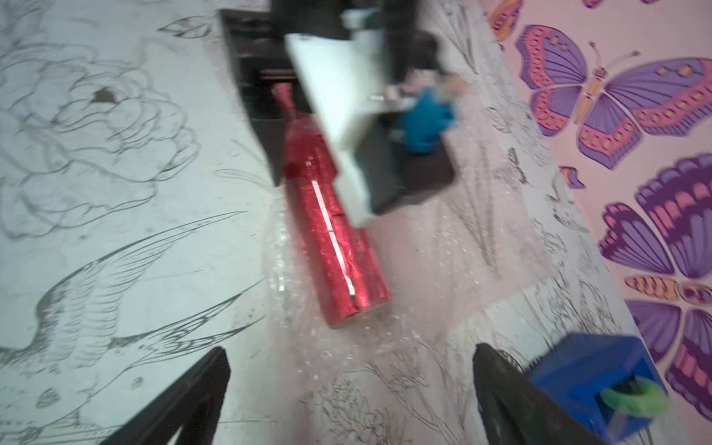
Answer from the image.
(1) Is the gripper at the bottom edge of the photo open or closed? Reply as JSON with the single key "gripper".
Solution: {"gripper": "open"}
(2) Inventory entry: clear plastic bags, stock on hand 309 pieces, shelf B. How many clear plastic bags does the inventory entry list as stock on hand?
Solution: The entry lists 309 pieces in stock.
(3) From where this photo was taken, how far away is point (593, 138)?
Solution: 17.4 inches
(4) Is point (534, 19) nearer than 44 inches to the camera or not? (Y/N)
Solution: Y
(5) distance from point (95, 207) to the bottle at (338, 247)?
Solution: 6.5 inches
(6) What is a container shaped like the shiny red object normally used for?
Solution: Holding liquids
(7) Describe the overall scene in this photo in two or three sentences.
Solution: A shiny red bottle-like object lies on a clear plastic sheet or bag, on a white surface printed with grey line drawings of flowers and birds. A blurry black and white object hangs over its upper end, and a blue item with a green part sits at the lower right. Along the right side is a pink surface patterned with purple and orange butterflies.
